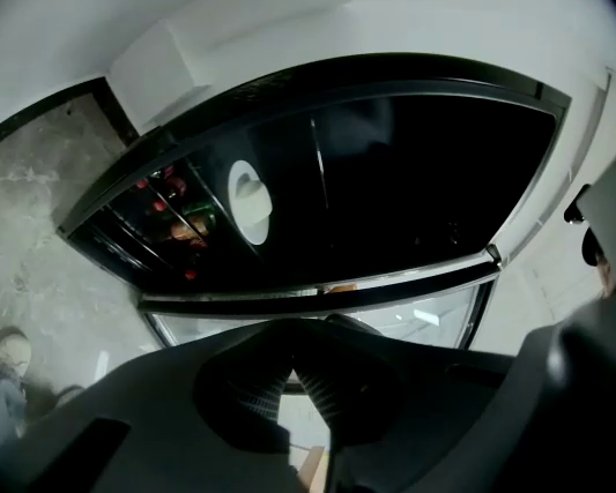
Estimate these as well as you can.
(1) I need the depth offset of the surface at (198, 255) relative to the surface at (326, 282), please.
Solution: Around 57 mm.
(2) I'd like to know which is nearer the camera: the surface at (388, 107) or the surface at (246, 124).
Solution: The surface at (246, 124).
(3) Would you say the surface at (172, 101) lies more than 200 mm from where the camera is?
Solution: Yes.
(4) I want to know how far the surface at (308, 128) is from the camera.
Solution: Around 374 mm.
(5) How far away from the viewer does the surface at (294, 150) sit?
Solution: Around 411 mm.
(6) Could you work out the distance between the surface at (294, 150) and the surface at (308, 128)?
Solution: Around 66 mm.
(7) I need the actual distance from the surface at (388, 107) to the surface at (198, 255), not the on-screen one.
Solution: Around 621 mm.
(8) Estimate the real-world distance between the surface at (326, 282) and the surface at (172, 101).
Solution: Around 666 mm.
